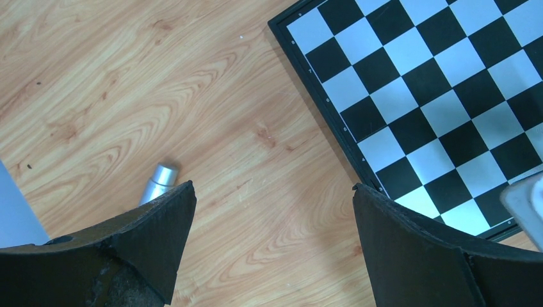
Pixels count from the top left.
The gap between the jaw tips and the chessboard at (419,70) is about 21.8 cm.
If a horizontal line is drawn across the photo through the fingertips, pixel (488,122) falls above it.
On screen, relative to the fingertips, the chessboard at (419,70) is higher.
